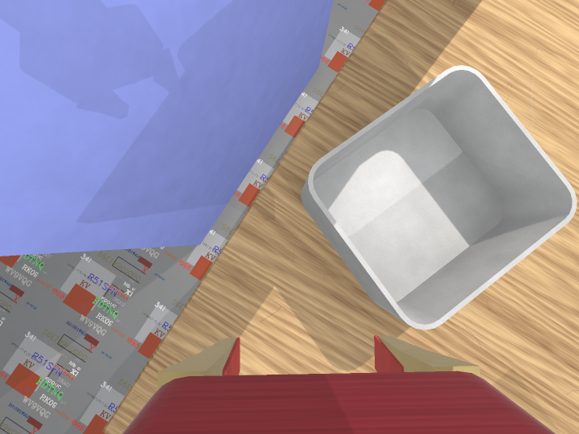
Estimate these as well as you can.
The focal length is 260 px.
Taking depth into account, the surface at <143, 352> and the bin at <437, 198> are 123.7 cm apart.
The surface at <208, 47> sits 44.0 cm from the camera.
Measured from the camera, the bin at <437, 198> is 21.1 cm away.
